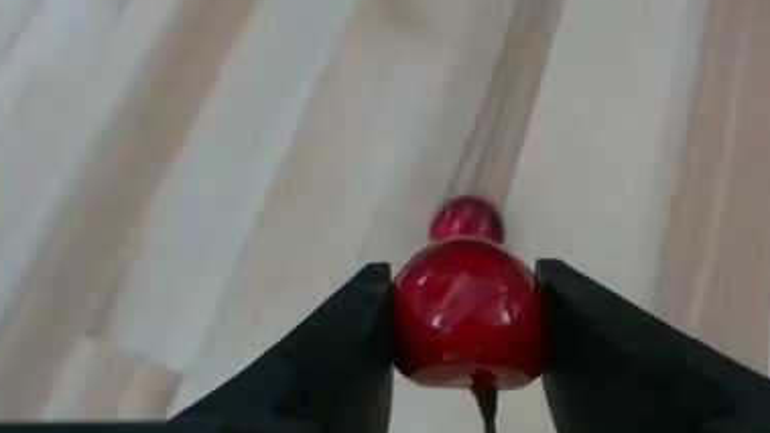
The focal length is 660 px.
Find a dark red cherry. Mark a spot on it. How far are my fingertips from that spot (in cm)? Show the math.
Where the fingertips would meet: at (461, 292), depth ≈ 11.0 cm
Dark red cherry: at (466, 314), depth ≈ 9.0 cm
Forward = object depth − fingertip depth = 9.0 − 11.0 = -2.0 cm
Right of the fingertips ≈ -0.1 cm
Down from the fingertips ≈ 0.0 cm
Total distance = √(forward² + right² + down²) = √((-2.0)² + (-0.1)² + 0.0²) = 2.0 cm
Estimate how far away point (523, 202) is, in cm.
23.2
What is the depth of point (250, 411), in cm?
6.0
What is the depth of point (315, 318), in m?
0.08
